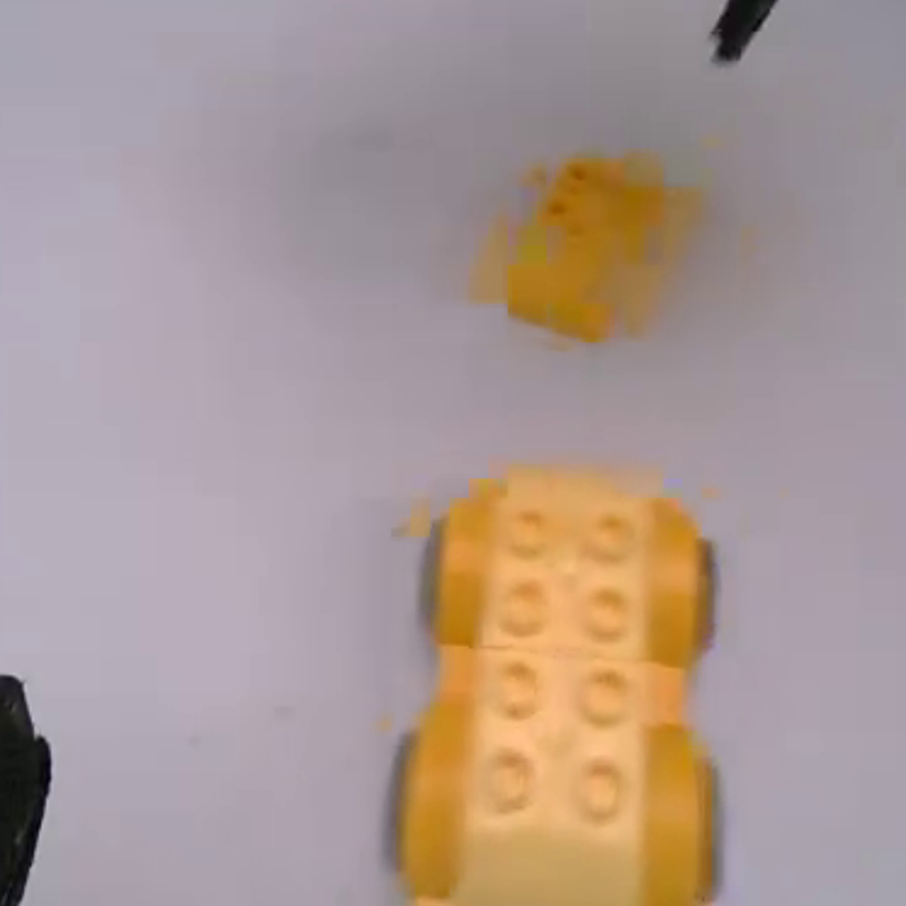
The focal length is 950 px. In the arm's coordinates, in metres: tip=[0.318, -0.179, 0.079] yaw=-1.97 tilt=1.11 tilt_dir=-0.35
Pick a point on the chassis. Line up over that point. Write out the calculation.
Chassis: pixel (564, 734)
Where the gripper would land: (543, 886)
Offset right in the image: about 0.004 m
Offset up in the image: about 0.023 m
Image right, in the arm's axes = (cos(yaw), sin(yaw)) = (cos(-1.97), sin(-1.97)) = (-0.389, -0.921)
Image up, in the arm's axes = (-sin(yaw), cos(yaw)) = (0.921, -0.389)
Move = offset right * image right + offset up * image up = 0.004 * (-0.389, -0.921) + 0.023 * (0.921, -0.389) = (0.020, -0.013) m
Goal = tip + move = (0.318, -0.179) + (0.020, -0.013) = (0.338, -0.192) m
Length of the move = sqrt(0.020^2 + (-0.013)^2) = 0.024 m
Lined up before moving (within 0.02 m)? 0.024 >= 0.02, so no
